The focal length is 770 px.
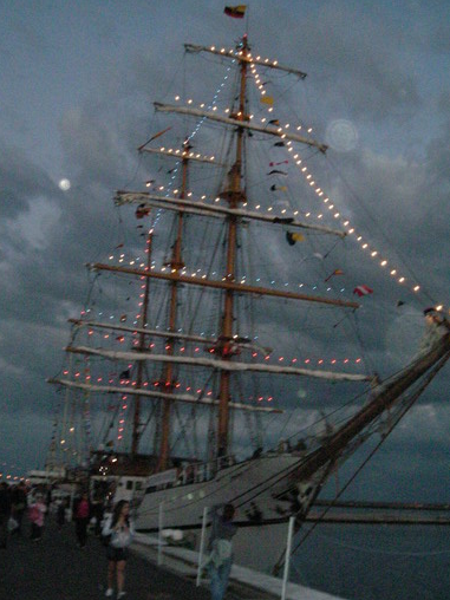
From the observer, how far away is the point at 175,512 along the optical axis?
2943 cm

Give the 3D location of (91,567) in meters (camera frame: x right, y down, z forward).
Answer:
(-2.73, 5.47, 15.72)

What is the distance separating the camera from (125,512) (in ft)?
38.1

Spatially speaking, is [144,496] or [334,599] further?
[144,496]

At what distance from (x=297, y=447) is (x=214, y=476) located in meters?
3.45

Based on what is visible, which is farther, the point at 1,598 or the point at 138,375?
the point at 138,375

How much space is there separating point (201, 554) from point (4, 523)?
24.2 ft

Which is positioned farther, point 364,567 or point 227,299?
point 364,567

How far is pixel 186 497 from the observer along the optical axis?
2894 cm

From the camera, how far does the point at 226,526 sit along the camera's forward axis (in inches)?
420

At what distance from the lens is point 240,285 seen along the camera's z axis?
34.6 metres

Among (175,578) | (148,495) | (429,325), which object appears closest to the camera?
(175,578)

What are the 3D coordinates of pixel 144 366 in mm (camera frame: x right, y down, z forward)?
(-5710, 4751, 54936)

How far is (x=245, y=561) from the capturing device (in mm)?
24063

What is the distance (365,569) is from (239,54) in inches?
1276

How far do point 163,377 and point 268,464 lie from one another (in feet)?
78.8

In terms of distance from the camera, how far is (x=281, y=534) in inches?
972

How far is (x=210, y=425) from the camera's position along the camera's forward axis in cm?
3523

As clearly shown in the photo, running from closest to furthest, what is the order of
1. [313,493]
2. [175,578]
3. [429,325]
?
[175,578], [429,325], [313,493]

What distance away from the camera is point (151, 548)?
20668 mm

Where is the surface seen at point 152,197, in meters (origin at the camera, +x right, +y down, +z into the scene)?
(-3.55, -5.04, 38.34)

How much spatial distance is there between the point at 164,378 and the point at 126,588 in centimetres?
3684

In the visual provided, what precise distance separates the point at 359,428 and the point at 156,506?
13252 millimetres
